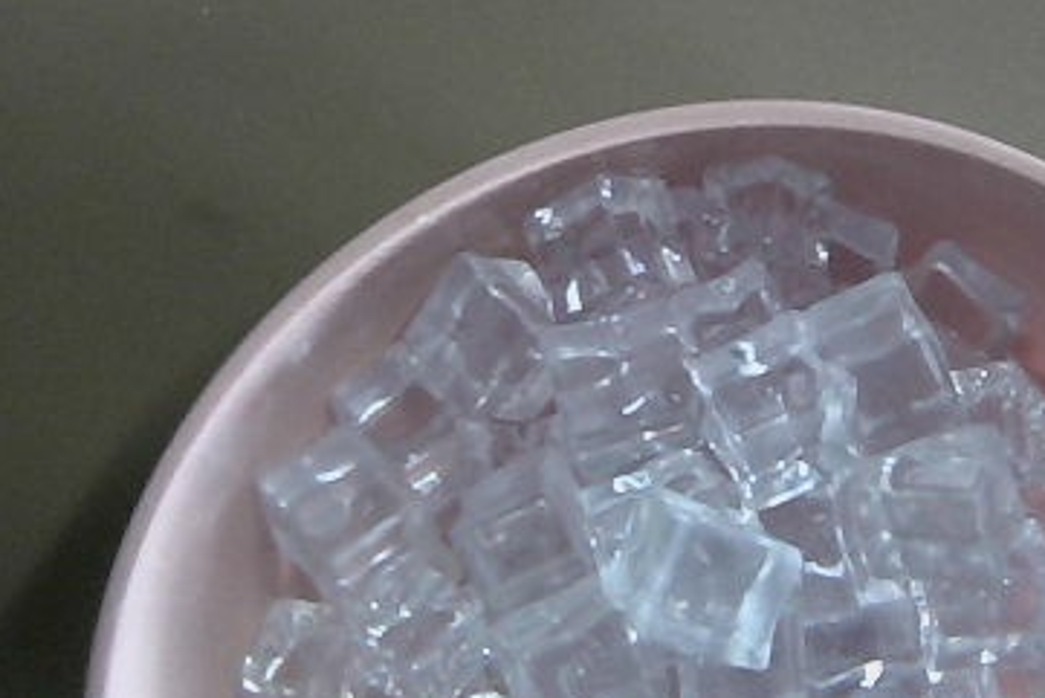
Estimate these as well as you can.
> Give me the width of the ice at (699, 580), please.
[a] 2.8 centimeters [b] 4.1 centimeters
a
